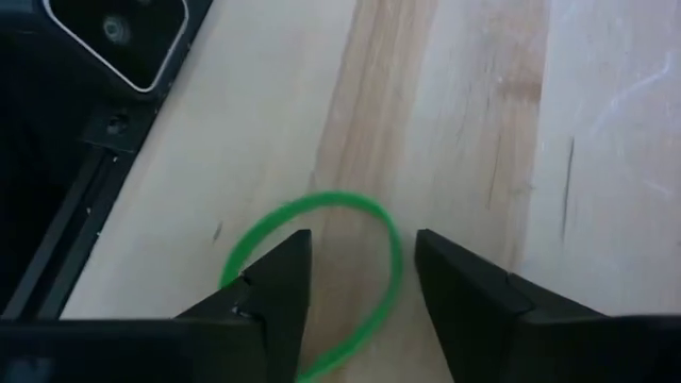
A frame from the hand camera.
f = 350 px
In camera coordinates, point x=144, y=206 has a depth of 12 cm.
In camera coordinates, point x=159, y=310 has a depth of 11 cm.
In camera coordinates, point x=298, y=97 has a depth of 13 cm.
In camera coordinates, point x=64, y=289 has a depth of 12 cm.
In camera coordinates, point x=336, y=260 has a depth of 11 cm.
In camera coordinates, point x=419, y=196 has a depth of 11 cm.
